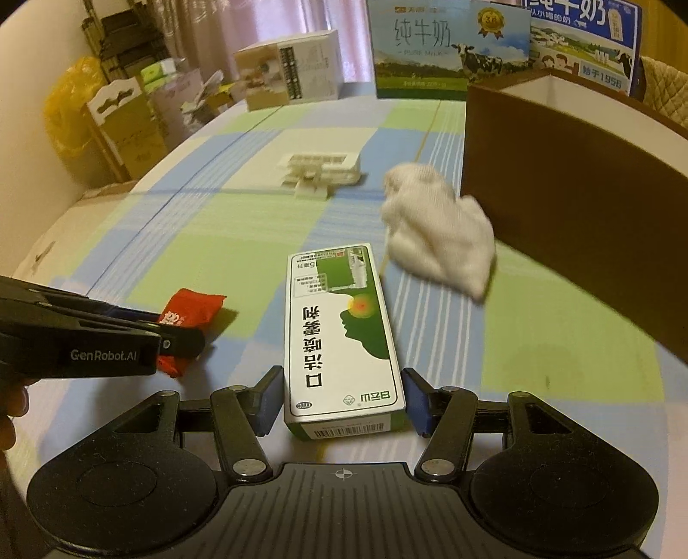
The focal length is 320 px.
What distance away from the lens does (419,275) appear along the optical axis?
22.0 cm

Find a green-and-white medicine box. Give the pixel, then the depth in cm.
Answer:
(344,327), 14.8 cm

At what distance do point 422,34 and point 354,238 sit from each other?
1.351 feet

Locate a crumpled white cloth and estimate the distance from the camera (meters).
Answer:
[439, 232], 0.188 meters

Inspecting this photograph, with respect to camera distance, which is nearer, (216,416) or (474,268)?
(216,416)

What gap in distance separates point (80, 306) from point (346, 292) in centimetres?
16.8

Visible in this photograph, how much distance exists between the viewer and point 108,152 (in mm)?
1004

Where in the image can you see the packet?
(189,310)

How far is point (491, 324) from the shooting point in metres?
0.187

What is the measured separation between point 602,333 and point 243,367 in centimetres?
24.0

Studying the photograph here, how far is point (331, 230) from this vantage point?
0.872 feet

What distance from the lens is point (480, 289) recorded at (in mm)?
190

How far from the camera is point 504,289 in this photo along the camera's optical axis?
0.668 ft

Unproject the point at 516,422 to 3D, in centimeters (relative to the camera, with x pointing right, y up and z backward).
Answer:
(4.4, -3.2, -7.0)

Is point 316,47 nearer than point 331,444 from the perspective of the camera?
No

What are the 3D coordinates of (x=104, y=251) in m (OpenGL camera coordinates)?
(-0.287, 0.055, -0.305)

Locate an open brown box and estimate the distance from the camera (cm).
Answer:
(581, 194), 15.4 cm

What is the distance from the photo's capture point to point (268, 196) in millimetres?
316

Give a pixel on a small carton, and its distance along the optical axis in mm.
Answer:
(288, 73), 470 mm

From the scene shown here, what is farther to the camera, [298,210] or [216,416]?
[298,210]

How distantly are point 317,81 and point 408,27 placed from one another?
0.192m

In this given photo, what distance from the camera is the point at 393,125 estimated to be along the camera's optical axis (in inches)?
15.82
